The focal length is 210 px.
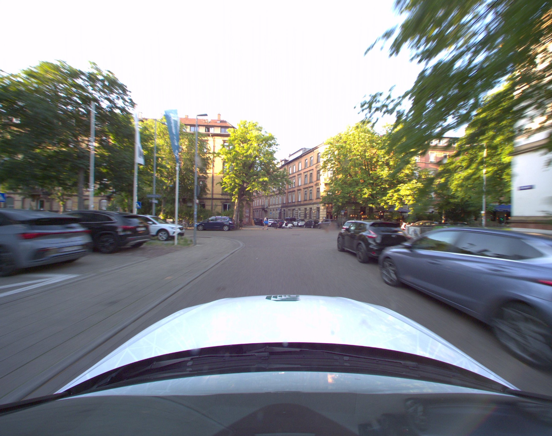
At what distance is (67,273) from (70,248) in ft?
2.32

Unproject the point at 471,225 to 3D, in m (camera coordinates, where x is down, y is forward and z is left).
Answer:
(0.14, 3.27, -3.03)

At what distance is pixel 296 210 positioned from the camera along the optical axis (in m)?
47.8

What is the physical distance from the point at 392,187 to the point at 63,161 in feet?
104

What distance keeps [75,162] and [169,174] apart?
13444 mm

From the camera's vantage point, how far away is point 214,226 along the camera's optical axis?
928 inches

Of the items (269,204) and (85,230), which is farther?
(269,204)

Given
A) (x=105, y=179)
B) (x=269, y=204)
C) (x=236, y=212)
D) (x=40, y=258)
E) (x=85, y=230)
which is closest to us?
(x=40, y=258)

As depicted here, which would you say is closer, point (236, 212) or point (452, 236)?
point (452, 236)

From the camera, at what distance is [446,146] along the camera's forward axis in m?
3.54

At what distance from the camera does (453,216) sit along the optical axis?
106ft

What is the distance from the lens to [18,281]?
4.55 metres

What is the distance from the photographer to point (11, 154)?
9.96 metres

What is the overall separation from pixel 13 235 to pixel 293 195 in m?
45.9

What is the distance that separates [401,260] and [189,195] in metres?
29.6

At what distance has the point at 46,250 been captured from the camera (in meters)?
5.06

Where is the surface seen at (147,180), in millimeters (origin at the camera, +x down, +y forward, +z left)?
(-2695, 15712, 10103)

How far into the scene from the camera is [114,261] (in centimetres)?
657

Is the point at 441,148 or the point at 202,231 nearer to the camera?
the point at 441,148

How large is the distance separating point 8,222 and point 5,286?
66.1 inches

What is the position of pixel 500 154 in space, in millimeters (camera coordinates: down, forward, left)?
(-1442, 4830, -5152)

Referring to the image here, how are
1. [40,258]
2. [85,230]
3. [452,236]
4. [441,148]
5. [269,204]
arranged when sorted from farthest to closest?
[269,204] → [85,230] → [40,258] → [441,148] → [452,236]

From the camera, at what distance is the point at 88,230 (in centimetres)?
630
